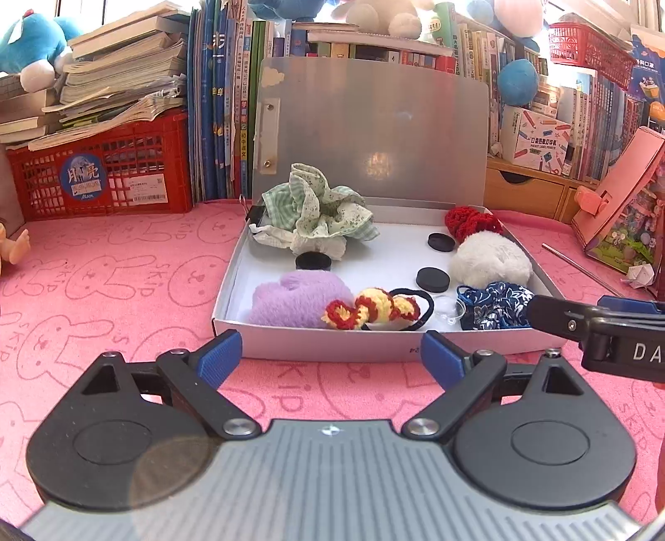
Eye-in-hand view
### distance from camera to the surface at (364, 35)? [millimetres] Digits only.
334

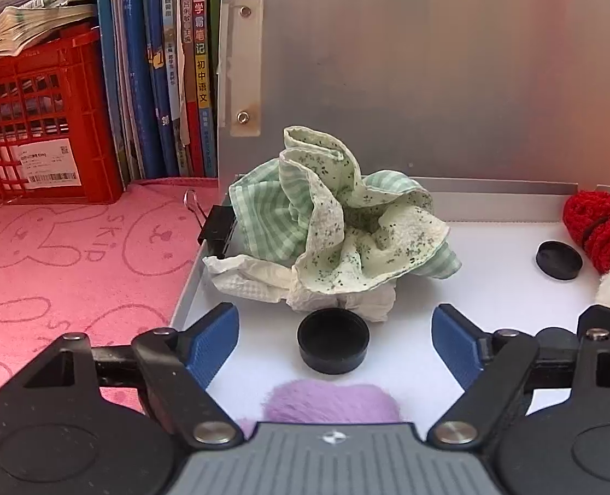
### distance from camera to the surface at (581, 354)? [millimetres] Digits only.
79

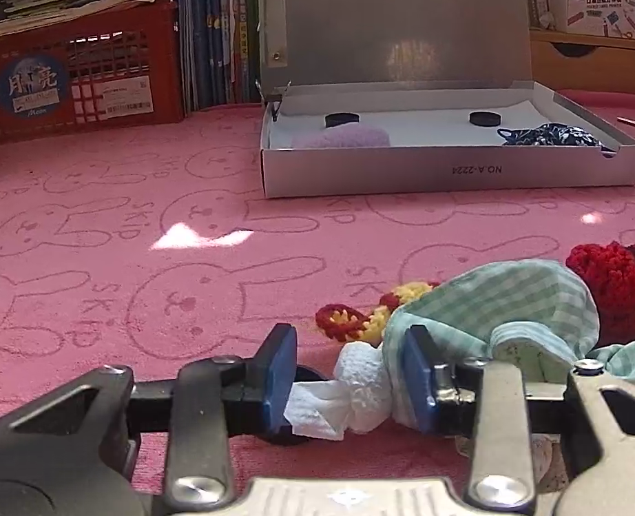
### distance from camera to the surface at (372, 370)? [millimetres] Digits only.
149

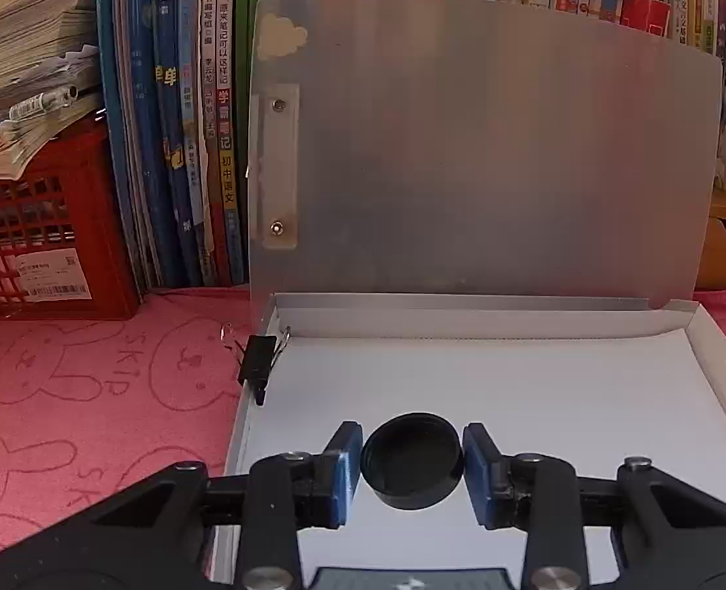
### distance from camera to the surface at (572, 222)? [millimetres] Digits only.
292

